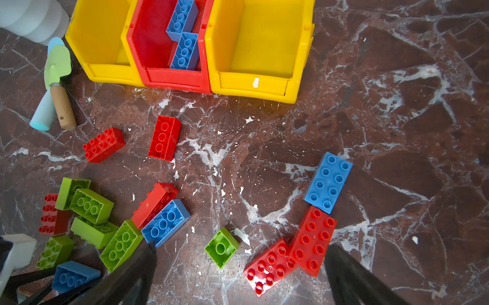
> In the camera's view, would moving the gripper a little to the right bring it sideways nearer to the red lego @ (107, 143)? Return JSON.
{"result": "no"}
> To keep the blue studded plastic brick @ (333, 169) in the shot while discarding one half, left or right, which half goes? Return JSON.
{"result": "left"}
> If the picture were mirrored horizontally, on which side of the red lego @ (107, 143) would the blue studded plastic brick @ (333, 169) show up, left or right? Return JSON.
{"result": "left"}
